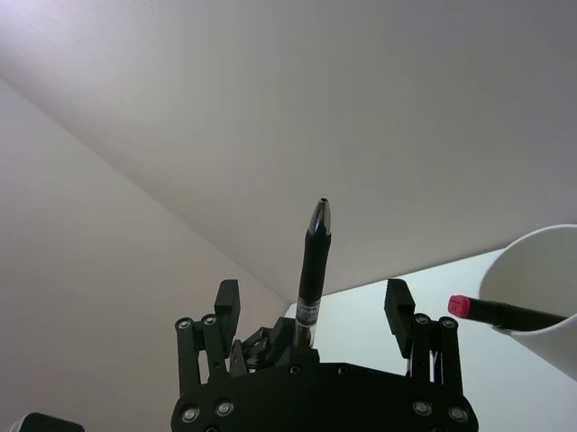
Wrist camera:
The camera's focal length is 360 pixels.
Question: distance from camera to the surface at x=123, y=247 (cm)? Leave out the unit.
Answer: 86.0

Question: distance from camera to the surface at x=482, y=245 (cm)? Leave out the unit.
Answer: 47.2

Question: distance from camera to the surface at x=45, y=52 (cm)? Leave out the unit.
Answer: 66.5

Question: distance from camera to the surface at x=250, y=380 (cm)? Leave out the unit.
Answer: 11.3

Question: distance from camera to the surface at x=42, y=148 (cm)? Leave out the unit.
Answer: 83.9

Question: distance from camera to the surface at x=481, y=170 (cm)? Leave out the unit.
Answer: 39.0

